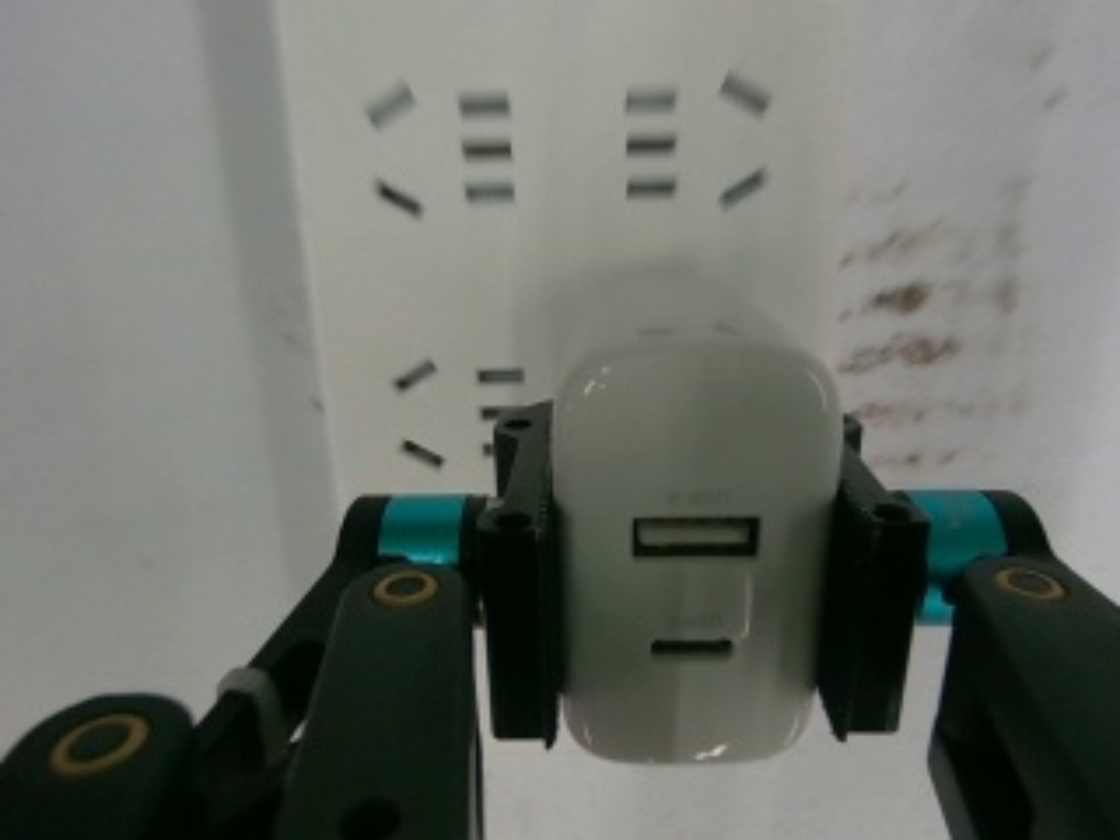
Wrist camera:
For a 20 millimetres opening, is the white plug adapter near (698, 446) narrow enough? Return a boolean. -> false
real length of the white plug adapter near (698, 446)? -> 7.1 centimetres
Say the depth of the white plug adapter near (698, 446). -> 8.4 centimetres
